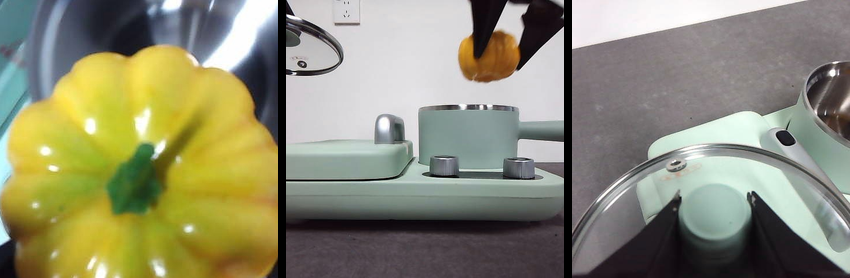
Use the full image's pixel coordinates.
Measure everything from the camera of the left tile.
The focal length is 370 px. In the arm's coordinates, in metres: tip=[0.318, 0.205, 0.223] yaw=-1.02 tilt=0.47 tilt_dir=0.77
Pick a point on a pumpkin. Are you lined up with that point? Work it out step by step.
Pumpkin: pixel (144, 187)
Where the gripper would land: (152, 238)
Gap right in the image ≈ 0.001 m
Gap up in the image ≈ 0.017 m
Image right, in the arm's axes = (cos(yaw), sin(yaw)) = (cos(-1.02), sin(-1.02)) = (0.523, -0.852)
Image up, in the arm's axes = (-sin(yaw), cos(yaw)) = (0.852, 0.523)
Move = gap right * image right + gap up * image up = 0.001 * (0.523, -0.852) + 0.017 * (0.852, 0.523) = (0.015, 0.008) m
Goal = tip + move = (0.318, 0.205) + (0.015, 0.008) = (0.333, 0.213) m
Distance to move = sqrt(0.015^2 + 0.008^2) = 0.017 m
Lined up (within 0.02 m)? 0.017 < 0.02, so yes
